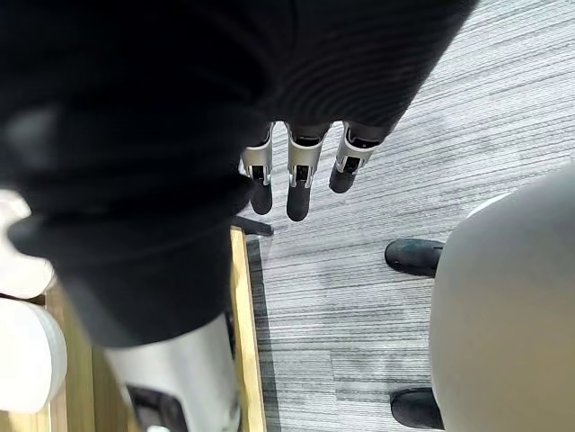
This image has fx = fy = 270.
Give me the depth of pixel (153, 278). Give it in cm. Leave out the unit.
5.3

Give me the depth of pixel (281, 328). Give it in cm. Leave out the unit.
62.5

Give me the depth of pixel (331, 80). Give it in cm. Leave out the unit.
6.1

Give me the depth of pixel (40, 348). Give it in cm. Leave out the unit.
21.1

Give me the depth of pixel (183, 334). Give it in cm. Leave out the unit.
6.0

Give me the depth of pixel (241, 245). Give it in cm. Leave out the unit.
58.1

